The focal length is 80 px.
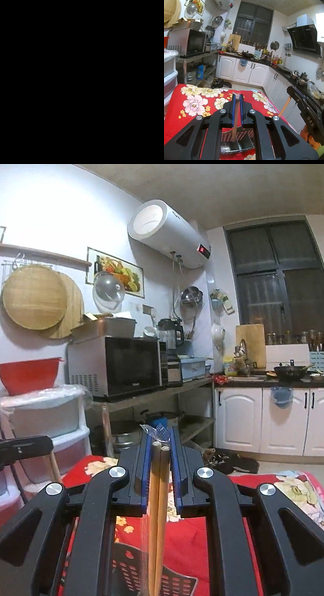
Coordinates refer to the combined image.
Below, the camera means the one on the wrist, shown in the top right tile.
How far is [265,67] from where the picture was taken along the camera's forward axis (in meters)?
1.800

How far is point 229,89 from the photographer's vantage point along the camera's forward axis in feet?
5.621

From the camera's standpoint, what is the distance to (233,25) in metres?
1.784

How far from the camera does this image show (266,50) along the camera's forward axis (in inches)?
82.84

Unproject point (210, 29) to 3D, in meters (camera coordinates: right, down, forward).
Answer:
(-0.500, -0.780, 0.884)

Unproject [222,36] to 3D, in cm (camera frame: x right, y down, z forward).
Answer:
(-54.1, -114.2, 171.1)

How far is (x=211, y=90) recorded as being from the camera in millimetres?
549

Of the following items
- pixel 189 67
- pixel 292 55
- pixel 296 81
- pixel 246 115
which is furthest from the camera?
pixel 292 55

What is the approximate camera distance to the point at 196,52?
68.0 cm

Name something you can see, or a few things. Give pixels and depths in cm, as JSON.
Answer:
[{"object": "floral cloth", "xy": [194, 102], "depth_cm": 38.4}, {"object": "perforated holder", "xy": [237, 139], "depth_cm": 25.3}]

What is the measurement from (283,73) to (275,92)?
15.21 inches

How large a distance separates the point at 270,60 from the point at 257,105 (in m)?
1.869

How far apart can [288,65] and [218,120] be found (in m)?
2.179

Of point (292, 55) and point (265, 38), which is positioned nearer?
point (292, 55)

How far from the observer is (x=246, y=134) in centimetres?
24.7

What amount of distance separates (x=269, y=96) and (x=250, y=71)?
29.14 inches

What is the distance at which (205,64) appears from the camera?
1.134 m

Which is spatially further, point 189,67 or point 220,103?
point 189,67
